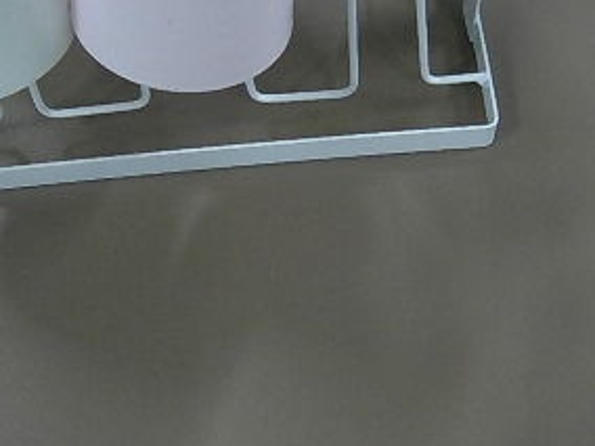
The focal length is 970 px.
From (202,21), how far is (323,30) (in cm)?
14.0

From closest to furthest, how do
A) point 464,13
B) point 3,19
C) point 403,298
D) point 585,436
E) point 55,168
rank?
point 3,19, point 585,436, point 403,298, point 55,168, point 464,13

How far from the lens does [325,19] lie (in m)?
0.439

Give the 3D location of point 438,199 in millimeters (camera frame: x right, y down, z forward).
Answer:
(57, -9, 393)

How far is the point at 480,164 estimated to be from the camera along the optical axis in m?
0.401

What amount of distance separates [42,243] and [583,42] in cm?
24.6

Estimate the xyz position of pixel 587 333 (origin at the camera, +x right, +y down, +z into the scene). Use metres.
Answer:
(0.110, 0.042, 0.363)

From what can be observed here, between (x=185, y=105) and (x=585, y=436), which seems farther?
(x=185, y=105)

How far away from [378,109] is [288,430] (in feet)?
0.472

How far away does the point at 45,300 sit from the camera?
0.379 m

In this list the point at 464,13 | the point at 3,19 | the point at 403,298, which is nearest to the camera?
the point at 3,19

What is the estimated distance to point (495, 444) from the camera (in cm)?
34.4

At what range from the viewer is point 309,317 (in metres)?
0.371

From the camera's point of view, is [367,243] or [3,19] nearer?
[3,19]

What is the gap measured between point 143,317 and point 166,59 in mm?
108

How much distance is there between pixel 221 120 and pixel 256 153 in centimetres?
2.6

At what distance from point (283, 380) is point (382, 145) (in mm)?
107

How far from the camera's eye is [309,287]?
0.377 metres

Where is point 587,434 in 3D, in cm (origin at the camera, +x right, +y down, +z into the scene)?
(10.4, 7.6, 34.4)

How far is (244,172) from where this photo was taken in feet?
1.326

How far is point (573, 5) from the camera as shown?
1.439 feet

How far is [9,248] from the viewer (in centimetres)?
39.1

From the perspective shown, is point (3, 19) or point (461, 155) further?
point (461, 155)
